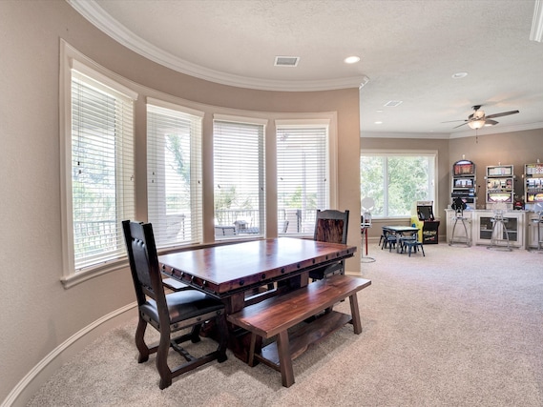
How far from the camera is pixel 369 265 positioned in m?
5.41

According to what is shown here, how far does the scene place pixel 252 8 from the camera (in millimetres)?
2624

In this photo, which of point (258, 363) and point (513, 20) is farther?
point (513, 20)

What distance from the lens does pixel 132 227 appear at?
2.00 m

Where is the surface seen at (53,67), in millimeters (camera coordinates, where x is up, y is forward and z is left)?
(975, 2146, 1555)

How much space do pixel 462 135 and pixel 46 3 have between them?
8.90m

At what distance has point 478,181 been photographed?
310 inches

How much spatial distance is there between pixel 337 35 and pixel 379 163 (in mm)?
5700

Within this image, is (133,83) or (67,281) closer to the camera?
(67,281)

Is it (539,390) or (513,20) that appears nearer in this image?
(539,390)

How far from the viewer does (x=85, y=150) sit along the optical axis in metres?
2.55

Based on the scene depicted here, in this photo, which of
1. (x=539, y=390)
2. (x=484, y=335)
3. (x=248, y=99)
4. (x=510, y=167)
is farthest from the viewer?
(x=510, y=167)

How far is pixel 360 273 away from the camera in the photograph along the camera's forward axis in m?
4.51

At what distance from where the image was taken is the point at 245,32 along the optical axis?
119 inches

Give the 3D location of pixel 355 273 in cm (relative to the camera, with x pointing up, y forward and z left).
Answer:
(-101, 444, -122)

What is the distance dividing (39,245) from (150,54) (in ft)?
7.46

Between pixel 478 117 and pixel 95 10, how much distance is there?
5.99m

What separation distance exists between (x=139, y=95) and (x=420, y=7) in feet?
9.08

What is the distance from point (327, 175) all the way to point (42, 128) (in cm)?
341

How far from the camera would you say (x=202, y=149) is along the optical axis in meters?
3.89

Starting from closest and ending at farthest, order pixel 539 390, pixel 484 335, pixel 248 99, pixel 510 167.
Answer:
pixel 539 390 → pixel 484 335 → pixel 248 99 → pixel 510 167

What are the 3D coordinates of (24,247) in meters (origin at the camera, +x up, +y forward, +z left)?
(-0.27, 1.86, 1.53)

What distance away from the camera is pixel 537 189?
23.2 feet
